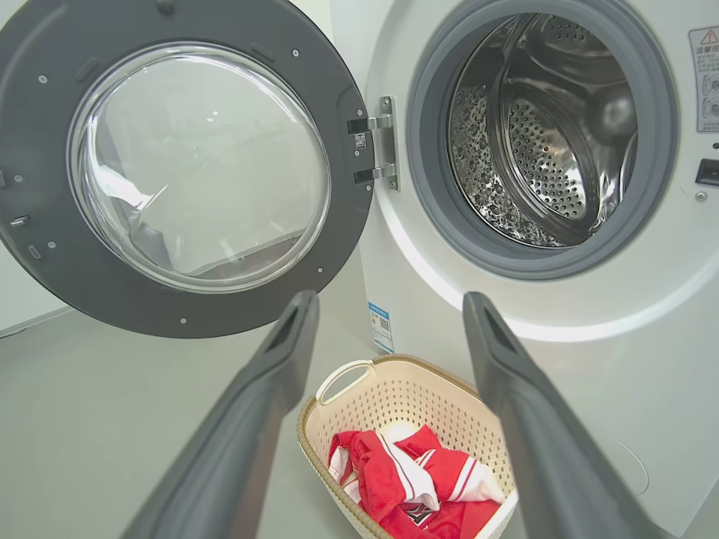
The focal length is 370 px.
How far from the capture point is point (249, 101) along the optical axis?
0.443 metres

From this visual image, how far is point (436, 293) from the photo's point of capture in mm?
561

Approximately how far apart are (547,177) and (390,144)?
11.36 inches

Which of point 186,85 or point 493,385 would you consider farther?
point 186,85

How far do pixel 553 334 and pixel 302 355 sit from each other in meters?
0.429

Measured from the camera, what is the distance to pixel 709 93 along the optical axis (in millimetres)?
271

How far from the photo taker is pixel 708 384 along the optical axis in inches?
12.59

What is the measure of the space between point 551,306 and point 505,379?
1.366 ft

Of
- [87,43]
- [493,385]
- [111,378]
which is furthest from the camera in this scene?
[111,378]

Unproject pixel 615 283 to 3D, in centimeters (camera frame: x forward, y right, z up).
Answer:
(37.4, 26.8, -1.4)

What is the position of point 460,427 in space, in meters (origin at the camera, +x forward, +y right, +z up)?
(0.524, 0.149, -0.234)

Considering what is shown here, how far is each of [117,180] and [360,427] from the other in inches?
18.23

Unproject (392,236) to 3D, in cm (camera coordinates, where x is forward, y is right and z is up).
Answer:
(59.0, 5.2, 5.0)

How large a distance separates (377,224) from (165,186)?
12.01 inches

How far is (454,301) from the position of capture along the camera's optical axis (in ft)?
1.765

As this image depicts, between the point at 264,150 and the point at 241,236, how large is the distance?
0.359 ft

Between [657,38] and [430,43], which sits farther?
[430,43]

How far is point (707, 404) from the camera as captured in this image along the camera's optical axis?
0.326 m

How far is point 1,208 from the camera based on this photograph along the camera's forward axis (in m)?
0.362

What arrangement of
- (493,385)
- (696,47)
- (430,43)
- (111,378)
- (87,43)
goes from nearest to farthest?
(493,385) < (696,47) < (87,43) < (430,43) < (111,378)

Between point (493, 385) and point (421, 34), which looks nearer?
point (493, 385)

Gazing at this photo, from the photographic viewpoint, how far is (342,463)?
0.521 metres

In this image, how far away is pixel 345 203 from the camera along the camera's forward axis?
0.547 metres
